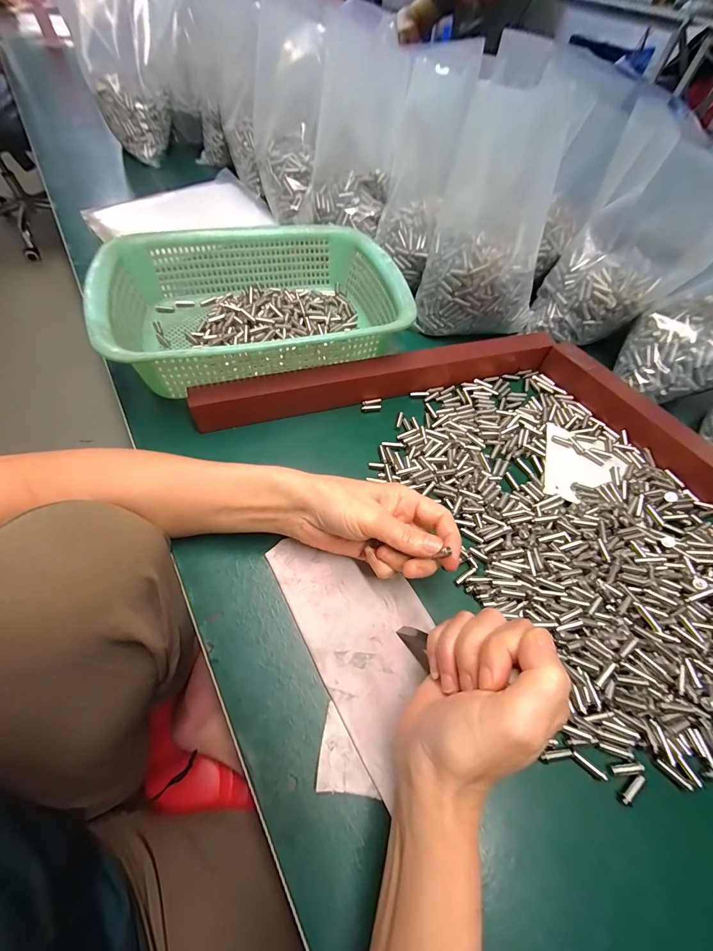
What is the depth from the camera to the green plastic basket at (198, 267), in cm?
38.5
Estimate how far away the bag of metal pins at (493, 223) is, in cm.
38.7
